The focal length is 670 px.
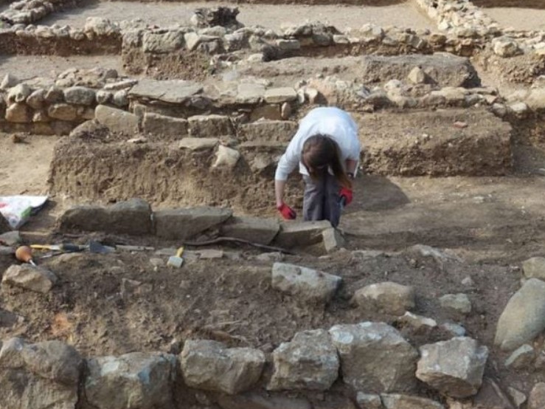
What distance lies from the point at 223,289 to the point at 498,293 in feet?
4.64

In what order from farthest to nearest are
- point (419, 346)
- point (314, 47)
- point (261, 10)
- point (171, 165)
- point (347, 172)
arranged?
point (261, 10), point (314, 47), point (171, 165), point (347, 172), point (419, 346)

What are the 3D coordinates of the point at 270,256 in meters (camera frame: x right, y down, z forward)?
(-0.02, 0.32, 4.19)

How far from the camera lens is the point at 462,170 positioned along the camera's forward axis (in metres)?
6.72

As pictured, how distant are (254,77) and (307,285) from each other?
16.1 ft

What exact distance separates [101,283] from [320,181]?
2137 millimetres

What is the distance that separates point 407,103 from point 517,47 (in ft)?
11.4

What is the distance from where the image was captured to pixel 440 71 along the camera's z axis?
26.3ft

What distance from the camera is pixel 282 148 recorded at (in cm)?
623

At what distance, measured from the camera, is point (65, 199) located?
20.2 feet

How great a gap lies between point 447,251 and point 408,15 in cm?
1111

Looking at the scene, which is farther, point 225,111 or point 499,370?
point 225,111

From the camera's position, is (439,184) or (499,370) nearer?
(499,370)

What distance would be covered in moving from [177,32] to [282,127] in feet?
11.7

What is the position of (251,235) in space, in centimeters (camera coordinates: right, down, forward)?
(-15, 22, 477)

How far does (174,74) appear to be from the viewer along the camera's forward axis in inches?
364

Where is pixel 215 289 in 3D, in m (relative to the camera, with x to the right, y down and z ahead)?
(-0.30, 0.44, 3.47)

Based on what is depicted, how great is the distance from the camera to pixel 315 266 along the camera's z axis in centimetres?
388

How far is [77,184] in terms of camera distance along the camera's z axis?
6.22 meters

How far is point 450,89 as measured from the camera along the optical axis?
7445 millimetres

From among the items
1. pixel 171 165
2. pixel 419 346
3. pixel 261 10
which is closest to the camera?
pixel 419 346

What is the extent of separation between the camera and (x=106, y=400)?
2.90 m

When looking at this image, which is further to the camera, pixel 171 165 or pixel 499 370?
pixel 171 165
